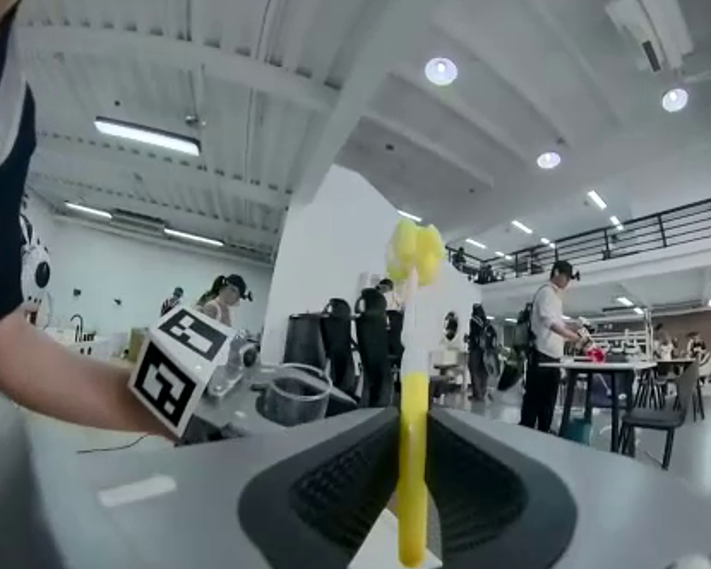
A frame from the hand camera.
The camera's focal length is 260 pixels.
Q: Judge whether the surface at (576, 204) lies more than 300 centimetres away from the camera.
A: Yes
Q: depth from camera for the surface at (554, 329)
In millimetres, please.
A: 1663 millimetres
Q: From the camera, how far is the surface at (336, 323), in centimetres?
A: 204.0 centimetres
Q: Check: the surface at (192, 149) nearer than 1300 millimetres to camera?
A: No
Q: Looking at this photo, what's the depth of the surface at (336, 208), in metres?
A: 3.705 metres
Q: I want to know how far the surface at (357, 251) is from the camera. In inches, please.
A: 154.4 inches
